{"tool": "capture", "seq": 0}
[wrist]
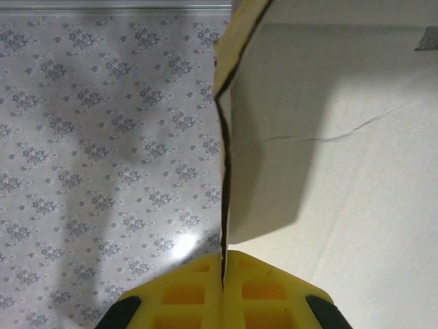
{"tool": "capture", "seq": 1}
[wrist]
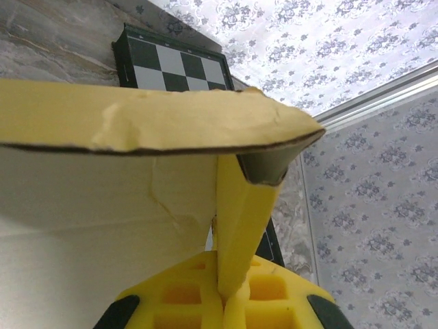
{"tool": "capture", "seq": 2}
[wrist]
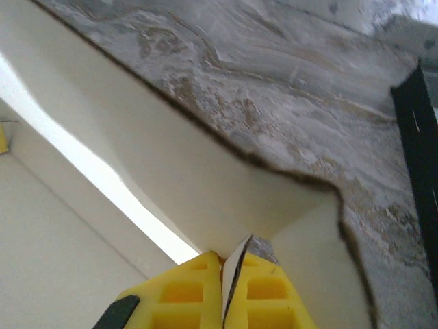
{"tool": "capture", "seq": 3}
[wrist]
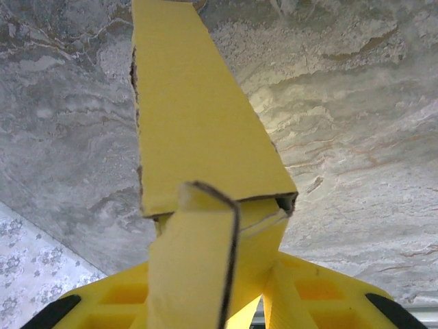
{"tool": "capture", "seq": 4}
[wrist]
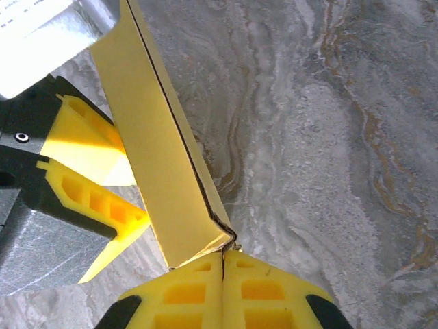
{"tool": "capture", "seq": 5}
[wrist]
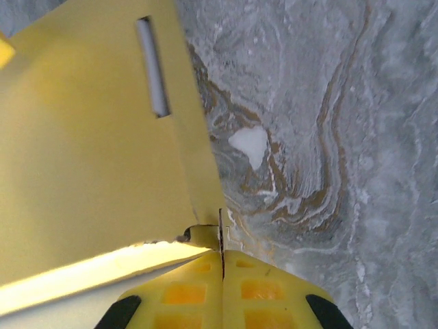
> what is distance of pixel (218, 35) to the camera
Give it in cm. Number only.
14.4
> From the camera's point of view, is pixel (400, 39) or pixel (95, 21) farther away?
pixel (95, 21)
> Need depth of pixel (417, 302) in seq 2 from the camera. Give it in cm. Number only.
19.8
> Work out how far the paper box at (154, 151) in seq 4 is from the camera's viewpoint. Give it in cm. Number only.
12.4
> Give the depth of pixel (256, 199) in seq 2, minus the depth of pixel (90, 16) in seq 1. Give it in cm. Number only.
-13.1
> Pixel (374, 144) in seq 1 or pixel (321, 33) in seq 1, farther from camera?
pixel (374, 144) in seq 1
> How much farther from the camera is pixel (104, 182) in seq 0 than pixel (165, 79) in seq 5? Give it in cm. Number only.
45.6
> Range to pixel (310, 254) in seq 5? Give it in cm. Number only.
12.6
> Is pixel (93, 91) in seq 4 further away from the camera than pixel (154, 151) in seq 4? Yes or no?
yes
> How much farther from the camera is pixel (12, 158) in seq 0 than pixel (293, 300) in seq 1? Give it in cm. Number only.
50.9
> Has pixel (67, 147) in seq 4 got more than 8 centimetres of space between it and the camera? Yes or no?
yes
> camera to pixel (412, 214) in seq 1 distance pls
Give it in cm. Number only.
50.3
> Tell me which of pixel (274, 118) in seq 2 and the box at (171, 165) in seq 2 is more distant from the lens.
pixel (274, 118) in seq 2
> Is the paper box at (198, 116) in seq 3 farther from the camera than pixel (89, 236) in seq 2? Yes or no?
no
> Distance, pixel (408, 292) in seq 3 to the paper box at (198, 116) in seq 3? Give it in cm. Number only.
33.7
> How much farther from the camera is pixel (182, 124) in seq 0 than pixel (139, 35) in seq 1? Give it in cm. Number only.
25.5
